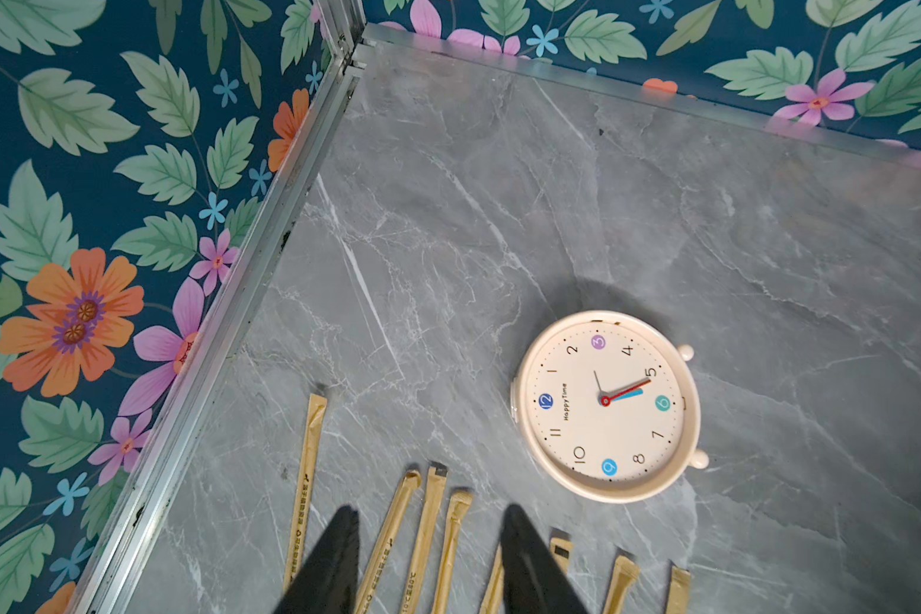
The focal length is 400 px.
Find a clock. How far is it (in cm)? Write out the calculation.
Position in the image: (605, 395)
Edges: (514, 419), (697, 393)
Apparent size = sqrt((697 - 514)^2 + (419 - 393)^2) = 185 px
True size: about 12.8 cm
Distance = focal length * true size / apparent size = 400 * 12.8 / 185 = 27.7 cm
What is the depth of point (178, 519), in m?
0.315
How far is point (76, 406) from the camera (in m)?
0.308
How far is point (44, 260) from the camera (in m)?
0.263
